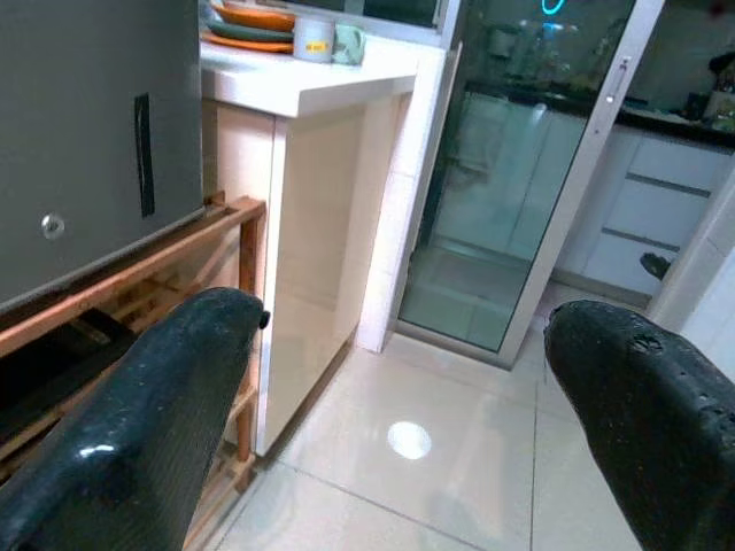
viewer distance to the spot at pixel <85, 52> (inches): 13
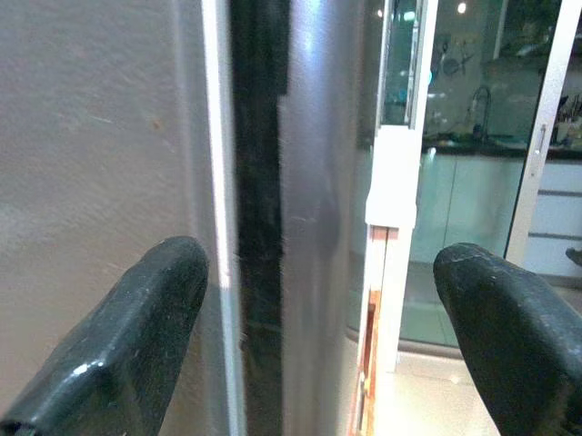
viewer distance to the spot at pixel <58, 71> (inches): 4
